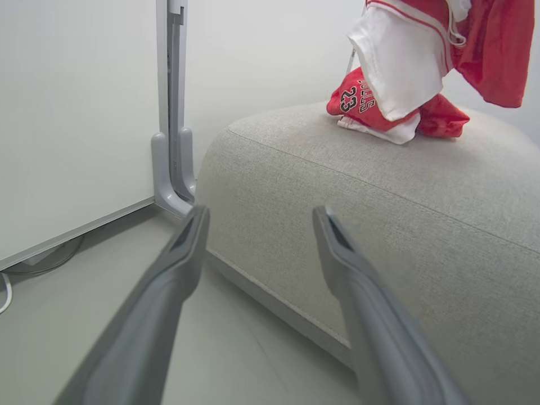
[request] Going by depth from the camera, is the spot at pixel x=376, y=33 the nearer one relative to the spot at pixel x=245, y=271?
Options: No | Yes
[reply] Yes
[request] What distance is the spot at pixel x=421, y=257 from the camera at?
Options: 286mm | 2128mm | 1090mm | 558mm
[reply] 286mm
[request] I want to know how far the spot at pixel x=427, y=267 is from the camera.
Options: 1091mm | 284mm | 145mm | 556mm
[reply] 284mm
